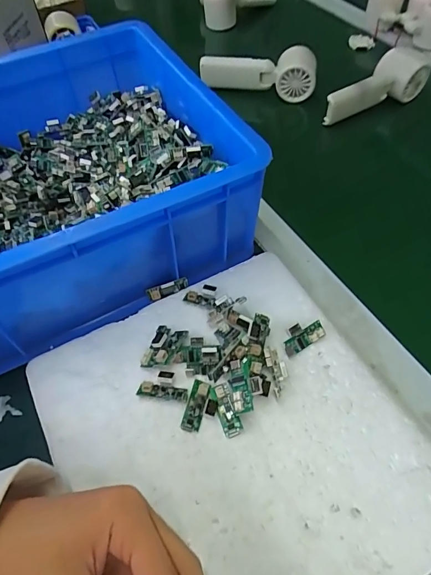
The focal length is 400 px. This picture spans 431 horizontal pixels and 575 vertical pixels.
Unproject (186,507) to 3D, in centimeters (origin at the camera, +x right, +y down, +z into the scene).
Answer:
(-2.0, 15.1, 27.5)

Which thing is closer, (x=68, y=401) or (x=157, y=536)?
(x=157, y=536)

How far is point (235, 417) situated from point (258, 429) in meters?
0.020

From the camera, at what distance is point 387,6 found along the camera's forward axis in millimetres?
665

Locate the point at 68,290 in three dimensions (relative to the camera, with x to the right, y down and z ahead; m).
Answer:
(-0.116, 0.002, 0.318)

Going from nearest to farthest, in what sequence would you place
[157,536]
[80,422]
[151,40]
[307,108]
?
[157,536]
[80,422]
[151,40]
[307,108]

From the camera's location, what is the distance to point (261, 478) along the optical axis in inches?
11.21

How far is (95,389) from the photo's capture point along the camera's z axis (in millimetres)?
326

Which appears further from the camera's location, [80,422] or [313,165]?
[313,165]

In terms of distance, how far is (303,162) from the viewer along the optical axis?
0.622 m

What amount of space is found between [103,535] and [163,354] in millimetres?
139

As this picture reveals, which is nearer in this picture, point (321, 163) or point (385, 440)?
point (385, 440)

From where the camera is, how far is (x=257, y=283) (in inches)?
15.09

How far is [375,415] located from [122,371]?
0.661 feet

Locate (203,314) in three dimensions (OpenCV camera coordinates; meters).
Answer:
(-0.011, 0.024, 0.355)

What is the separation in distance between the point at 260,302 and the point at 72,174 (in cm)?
23.9

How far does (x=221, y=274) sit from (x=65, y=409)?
0.594ft

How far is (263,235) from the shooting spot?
425mm

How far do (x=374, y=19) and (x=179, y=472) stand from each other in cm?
75.4

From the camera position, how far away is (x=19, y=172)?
0.442 m

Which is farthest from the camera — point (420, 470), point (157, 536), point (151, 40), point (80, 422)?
point (151, 40)

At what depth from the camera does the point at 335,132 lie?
0.564 meters

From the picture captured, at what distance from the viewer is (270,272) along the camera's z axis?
1.268 ft
